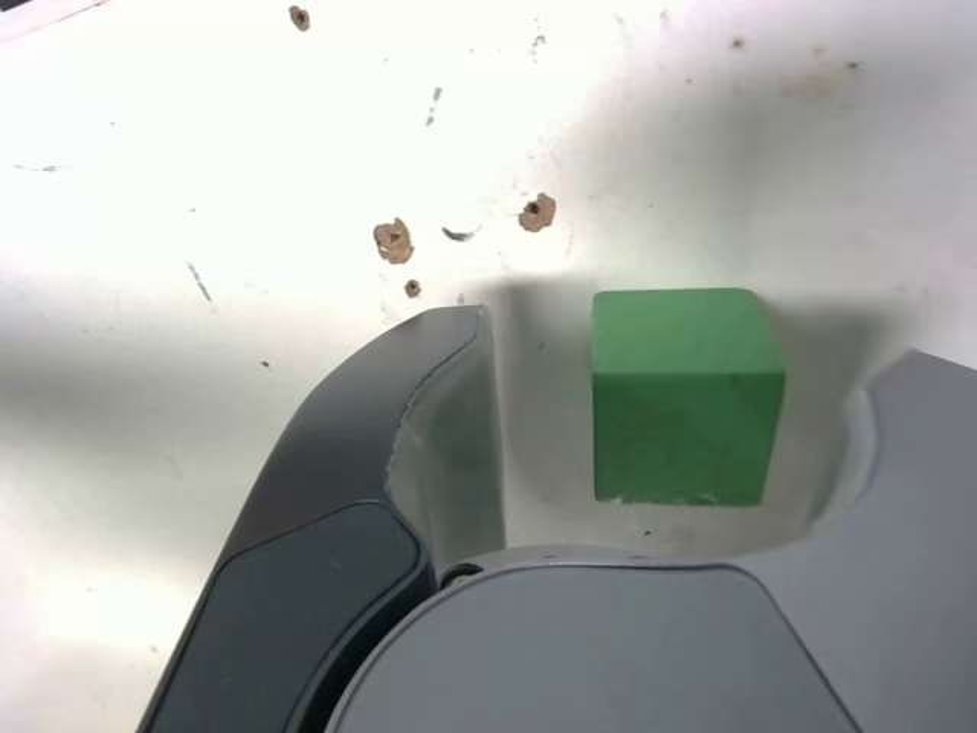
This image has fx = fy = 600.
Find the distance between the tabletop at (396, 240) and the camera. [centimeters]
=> Close to 16 centimeters.
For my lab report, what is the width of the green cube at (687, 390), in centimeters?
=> 4 centimeters, roughly.
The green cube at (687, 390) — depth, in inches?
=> The depth is 5 inches.
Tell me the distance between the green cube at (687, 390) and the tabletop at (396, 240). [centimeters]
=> It's about 9 centimeters.
